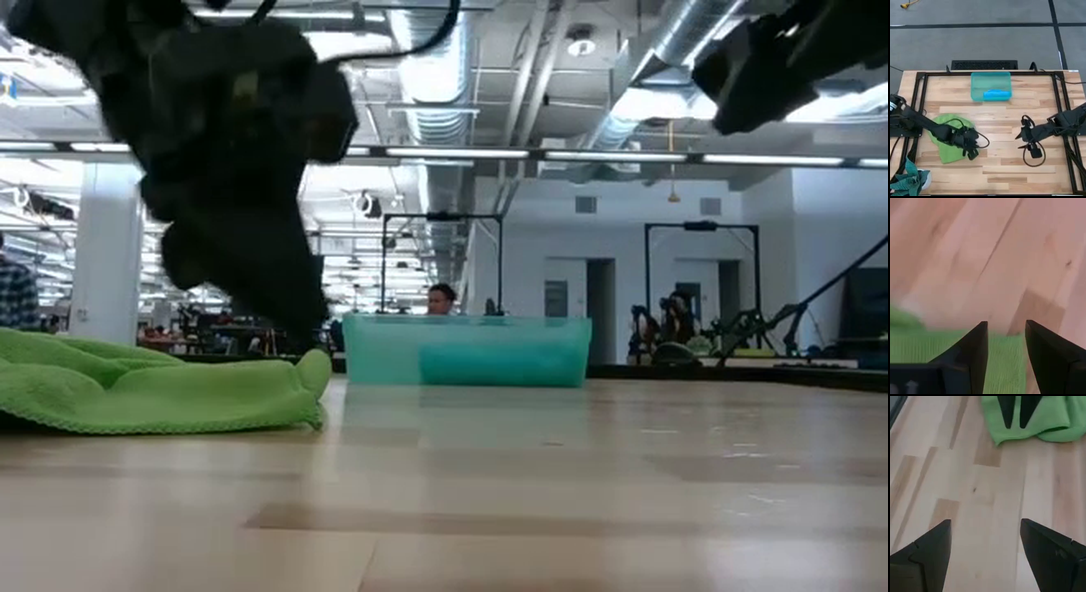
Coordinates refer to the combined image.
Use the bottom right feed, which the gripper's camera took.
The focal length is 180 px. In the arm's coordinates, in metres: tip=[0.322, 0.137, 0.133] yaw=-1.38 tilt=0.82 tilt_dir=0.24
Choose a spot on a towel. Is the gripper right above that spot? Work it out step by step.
Towel: pixel (1050, 418)
Where the gripper would land: (983, 555)
Error right in the image ≈ 0.126 m
Error up in the image ≈ 0.227 m
Image right, in the arm's axes = (cos(yaw), sin(yaw)) = (cos(-1.38), sin(-1.38)) = (0.190, -0.982)
Image up, in the arm's axes = (-sin(yaw), cos(yaw)) = (0.982, 0.190)
Move = error right · image right + error up · image up = 0.126 · (0.190, -0.982) + 0.227 · (0.982, 0.190) = (0.247, -0.081) m
Goal = tip + move = (0.322, 0.137) + (0.247, -0.081) = (0.569, 0.056) m
Distance to move = √(0.247² + (-0.081)²) = 0.260 m
Lined up (within 0.02 m)? 0.260 ≥ 0.02, so no
